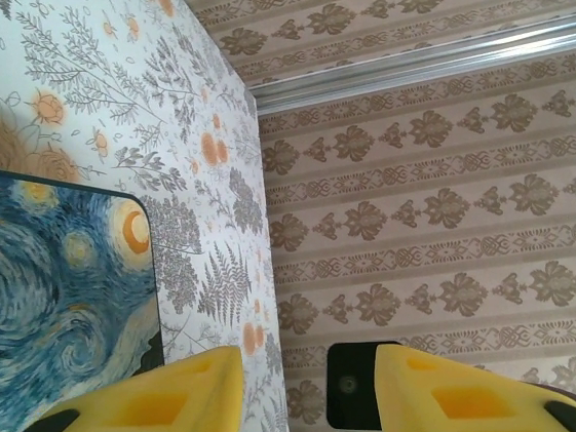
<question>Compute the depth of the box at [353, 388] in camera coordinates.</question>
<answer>Roughly 19.4 centimeters from the viewpoint.</answer>
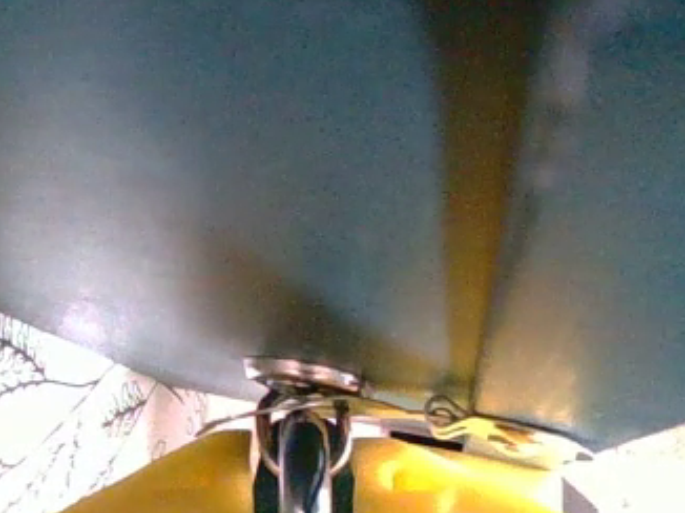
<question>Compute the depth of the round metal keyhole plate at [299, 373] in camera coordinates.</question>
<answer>Roughly 8.6 centimeters from the viewpoint.</answer>
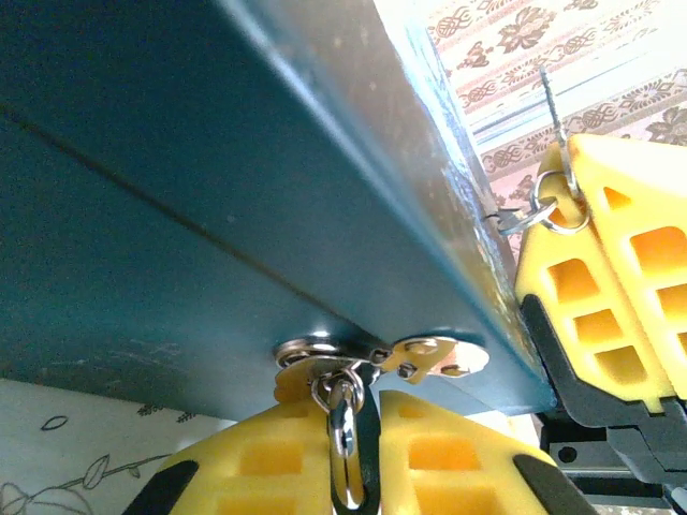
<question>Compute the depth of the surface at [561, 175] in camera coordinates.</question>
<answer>Roughly 9.4 centimeters from the viewpoint.</answer>
